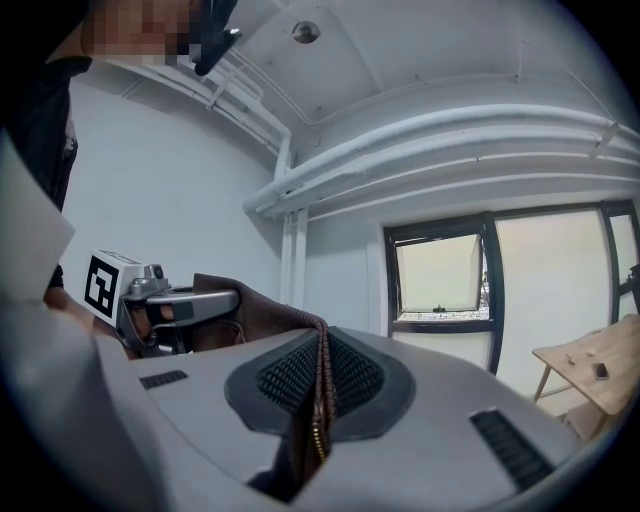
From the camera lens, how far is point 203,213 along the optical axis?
1.072m

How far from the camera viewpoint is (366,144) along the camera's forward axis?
27.37 inches

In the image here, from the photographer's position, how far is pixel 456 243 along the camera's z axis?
110.0 cm

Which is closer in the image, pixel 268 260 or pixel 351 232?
pixel 351 232

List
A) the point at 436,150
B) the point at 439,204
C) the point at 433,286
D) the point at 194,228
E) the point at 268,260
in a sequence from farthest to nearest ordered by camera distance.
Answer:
the point at 268,260
the point at 433,286
the point at 194,228
the point at 439,204
the point at 436,150

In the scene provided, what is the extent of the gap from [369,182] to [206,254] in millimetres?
1395

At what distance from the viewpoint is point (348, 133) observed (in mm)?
1288

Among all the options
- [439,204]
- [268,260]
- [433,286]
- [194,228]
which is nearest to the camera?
[439,204]

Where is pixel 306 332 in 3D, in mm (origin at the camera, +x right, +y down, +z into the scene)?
(-12, 57, 104)

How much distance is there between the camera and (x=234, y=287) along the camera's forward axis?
15.6 centimetres

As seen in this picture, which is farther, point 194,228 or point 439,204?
point 194,228

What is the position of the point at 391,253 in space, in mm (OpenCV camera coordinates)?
(624, -15, 1307)

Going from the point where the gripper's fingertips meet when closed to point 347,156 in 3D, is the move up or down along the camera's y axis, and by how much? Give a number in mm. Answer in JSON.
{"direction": "up", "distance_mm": 620}

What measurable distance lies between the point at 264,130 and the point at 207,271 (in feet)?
4.890

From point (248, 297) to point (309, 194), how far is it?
1.151 m

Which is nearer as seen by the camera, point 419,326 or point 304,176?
point 304,176

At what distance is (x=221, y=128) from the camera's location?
114.9 cm

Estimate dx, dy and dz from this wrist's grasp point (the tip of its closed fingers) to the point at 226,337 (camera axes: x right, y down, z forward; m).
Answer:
(-0.107, 0.045, 0.042)

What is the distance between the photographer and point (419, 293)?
4.346 feet

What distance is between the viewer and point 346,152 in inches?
29.89

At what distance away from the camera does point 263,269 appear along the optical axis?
1554 mm

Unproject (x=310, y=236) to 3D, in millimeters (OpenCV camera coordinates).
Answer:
(-130, -196, 1568)

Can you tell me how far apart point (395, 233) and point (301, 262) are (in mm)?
895

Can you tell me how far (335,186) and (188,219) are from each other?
119.4 centimetres

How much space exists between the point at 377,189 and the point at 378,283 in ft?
2.520

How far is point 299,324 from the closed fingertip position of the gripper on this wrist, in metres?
0.018

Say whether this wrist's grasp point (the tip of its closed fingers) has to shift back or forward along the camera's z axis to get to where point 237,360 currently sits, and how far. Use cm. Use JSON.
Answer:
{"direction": "back", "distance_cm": 4.8}
